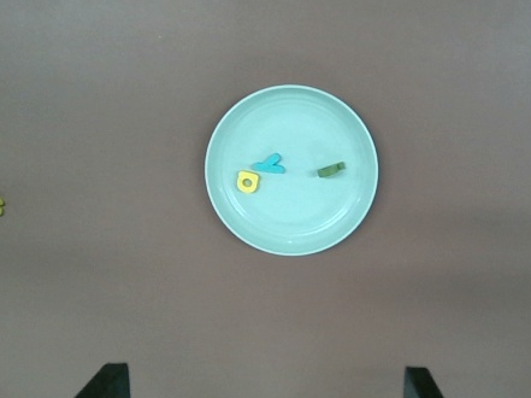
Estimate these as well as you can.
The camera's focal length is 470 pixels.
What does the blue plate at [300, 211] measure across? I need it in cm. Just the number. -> 19.9
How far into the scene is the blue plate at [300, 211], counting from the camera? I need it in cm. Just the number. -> 56.7
